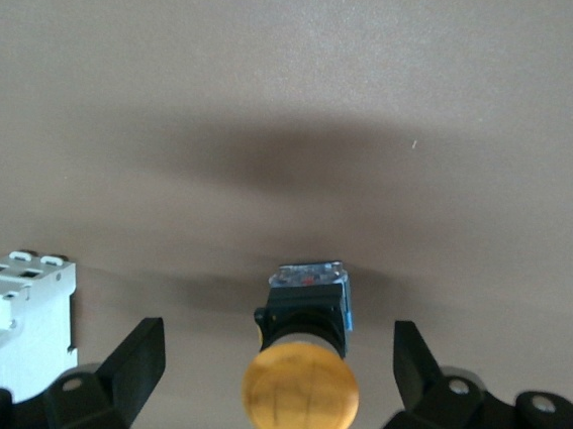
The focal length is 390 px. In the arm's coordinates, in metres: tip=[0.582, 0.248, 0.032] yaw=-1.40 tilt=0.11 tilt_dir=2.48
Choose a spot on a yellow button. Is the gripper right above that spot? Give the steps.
Yellow button: at (299, 386)
Going straight down, the gripper lands at: (282, 330)
Offset right in the image ≈ 0.011 m
Offset up in the image ≈ 0.006 m (as if seen from straight overhead; perspective puts the point's pixel below the landing spot)
Image right, in the arm's axes = (cos(yaw), sin(yaw)) = (cos(-1.40), sin(-1.40)) = (0.170, -0.985)
Image up, in the arm's axes = (-sin(yaw), cos(yaw)) = (0.985, 0.170)
Move = offset right × image right + offset up × image up = 0.011 × (0.170, -0.985) + 0.006 × (0.985, 0.170) = (0.008, -0.010) m
Target = tip + move = (0.582, 0.248) + (0.008, -0.010) = (0.590, 0.238) m
Distance to move = √(0.008² + (-0.010)²) = 0.013 m
Lined up (within 0.02 m)? 0.013 < 0.02, so yes
